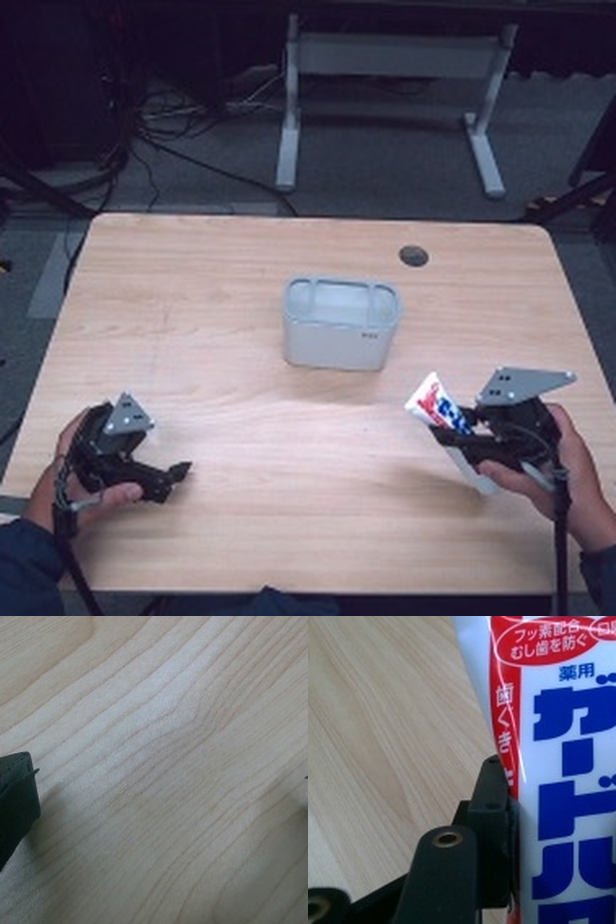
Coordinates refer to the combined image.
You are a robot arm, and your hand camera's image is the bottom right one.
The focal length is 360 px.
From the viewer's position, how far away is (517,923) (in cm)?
8.4

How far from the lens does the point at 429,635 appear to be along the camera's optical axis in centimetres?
25.5

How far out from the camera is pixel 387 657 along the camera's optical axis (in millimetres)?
250

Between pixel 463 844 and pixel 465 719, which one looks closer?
pixel 463 844

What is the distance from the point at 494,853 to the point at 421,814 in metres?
0.124

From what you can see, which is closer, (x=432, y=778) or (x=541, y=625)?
(x=541, y=625)

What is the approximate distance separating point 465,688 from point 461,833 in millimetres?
169

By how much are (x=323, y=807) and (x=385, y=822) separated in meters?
0.035

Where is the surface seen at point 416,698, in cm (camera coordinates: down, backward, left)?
(-4.5, -23.1, 2.8)

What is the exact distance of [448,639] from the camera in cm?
25.0

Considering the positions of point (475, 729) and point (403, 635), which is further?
point (403, 635)

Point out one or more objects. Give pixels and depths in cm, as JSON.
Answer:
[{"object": "toothpaste tube", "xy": [571, 755], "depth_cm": 7.5}]

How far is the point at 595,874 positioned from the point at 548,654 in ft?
0.165

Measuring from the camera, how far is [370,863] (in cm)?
18.8

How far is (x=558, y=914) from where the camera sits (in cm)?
8.1

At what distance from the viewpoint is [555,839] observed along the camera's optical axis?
78mm

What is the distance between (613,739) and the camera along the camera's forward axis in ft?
0.237

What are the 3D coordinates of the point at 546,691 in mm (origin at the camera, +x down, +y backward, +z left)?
(-17, -73, -18)
